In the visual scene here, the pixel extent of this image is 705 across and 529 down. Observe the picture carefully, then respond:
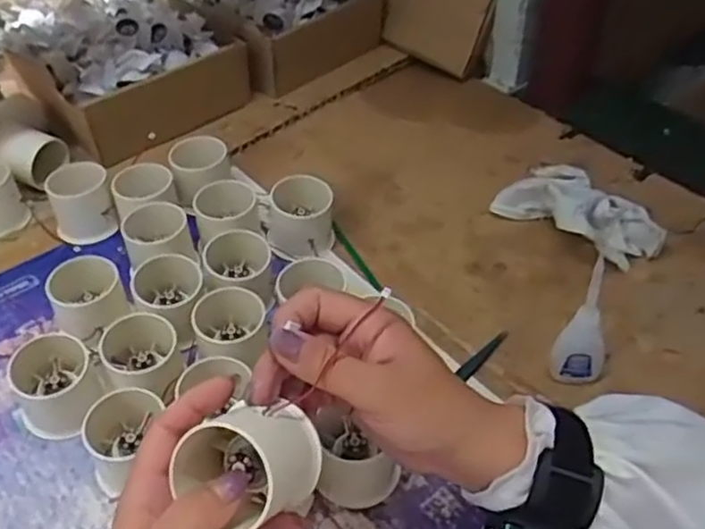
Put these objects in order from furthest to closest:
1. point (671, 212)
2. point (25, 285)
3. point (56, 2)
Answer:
point (56, 2) → point (671, 212) → point (25, 285)

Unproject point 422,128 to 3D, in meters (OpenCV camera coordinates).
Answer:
(0.072, -0.142, 0.741)

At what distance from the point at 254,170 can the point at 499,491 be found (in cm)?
41.9

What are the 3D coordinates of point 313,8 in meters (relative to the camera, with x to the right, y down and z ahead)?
(-0.043, -0.279, 0.770)

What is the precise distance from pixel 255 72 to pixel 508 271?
1.138 feet

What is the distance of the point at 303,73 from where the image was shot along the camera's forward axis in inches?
30.35

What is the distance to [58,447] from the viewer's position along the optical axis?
467 mm

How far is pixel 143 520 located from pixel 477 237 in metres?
0.38

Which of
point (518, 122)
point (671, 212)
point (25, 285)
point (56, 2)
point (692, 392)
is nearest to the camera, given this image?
point (692, 392)

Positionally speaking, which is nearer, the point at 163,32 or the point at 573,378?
the point at 573,378

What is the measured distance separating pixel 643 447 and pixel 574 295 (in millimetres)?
215

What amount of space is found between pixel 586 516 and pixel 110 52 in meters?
0.57

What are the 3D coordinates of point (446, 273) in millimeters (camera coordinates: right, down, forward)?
(77, 8, 586)

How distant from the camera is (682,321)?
0.55m

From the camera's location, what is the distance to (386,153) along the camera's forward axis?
2.317 feet

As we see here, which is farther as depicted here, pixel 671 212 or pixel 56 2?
pixel 56 2

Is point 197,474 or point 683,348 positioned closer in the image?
point 197,474

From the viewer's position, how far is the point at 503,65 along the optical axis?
79.4 centimetres

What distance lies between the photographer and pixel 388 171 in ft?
2.24

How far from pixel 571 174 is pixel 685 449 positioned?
32.3 centimetres

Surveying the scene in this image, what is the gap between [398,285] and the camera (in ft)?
1.88

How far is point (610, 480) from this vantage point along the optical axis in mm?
365

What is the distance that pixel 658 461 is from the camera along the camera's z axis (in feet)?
1.21
